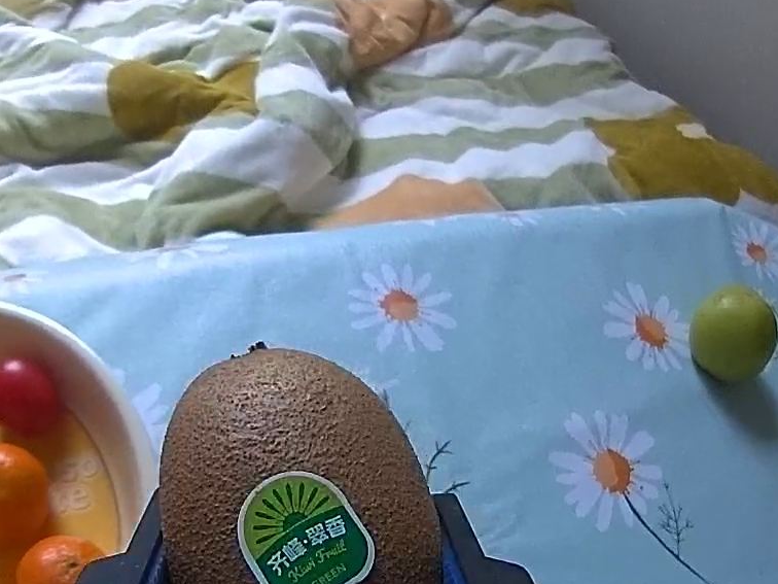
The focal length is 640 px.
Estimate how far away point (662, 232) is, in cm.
37.0
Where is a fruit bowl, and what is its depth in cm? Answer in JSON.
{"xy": [97, 455], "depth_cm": 24.3}
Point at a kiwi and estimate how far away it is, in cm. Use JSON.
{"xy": [303, 544], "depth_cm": 9.0}
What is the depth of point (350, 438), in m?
0.100
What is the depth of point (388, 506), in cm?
9.5
